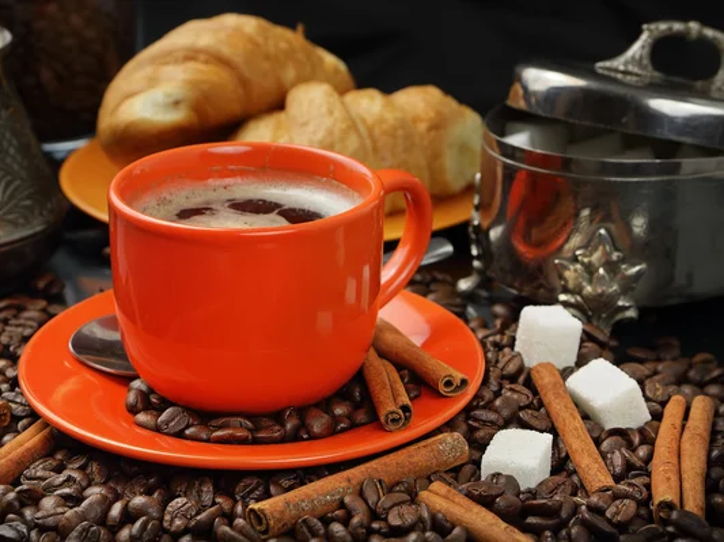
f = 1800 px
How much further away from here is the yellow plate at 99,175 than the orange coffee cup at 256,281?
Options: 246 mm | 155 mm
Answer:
246 mm
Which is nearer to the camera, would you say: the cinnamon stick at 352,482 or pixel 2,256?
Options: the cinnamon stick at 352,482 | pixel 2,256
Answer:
the cinnamon stick at 352,482
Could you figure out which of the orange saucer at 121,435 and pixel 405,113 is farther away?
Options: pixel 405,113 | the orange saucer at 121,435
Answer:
pixel 405,113
